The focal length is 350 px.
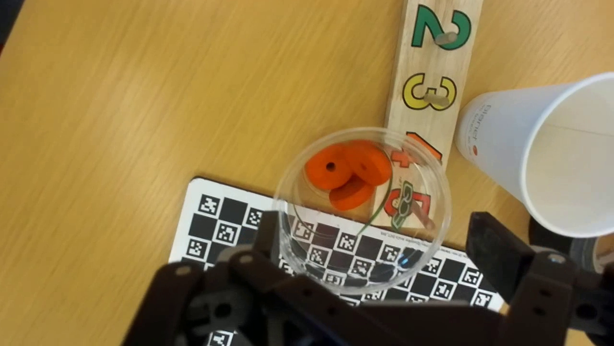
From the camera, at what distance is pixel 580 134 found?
0.24m

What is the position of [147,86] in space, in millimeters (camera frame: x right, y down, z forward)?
(-120, -66, 263)

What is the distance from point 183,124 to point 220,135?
0.03 m

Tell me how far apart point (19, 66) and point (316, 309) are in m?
0.29

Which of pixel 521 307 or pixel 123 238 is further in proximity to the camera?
pixel 123 238

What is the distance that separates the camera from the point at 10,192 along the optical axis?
0.28m

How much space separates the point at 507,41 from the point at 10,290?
0.46 m

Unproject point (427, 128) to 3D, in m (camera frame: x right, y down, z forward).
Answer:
(0.092, -0.036, 0.271)

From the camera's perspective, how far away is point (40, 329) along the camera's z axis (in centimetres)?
31.7

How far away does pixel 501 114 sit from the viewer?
0.22 m

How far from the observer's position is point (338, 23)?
0.844 ft

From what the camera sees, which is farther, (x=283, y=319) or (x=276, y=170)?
(x=276, y=170)

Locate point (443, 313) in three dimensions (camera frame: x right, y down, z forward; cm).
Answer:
(3.6, 3.6, 9.3)

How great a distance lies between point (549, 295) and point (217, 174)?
23.9 centimetres

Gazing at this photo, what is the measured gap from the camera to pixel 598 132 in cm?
22.4

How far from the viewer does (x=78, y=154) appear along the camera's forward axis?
0.900 ft

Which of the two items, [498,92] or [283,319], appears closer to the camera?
[283,319]

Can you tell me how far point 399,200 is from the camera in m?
0.29

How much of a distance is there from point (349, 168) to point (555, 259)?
0.16m

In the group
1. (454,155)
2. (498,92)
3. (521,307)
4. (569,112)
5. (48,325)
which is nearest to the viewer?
(521,307)

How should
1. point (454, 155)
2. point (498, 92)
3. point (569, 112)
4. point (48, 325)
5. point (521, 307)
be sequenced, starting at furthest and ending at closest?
point (48, 325), point (454, 155), point (498, 92), point (569, 112), point (521, 307)

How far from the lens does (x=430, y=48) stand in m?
0.25

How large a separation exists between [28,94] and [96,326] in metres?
0.20
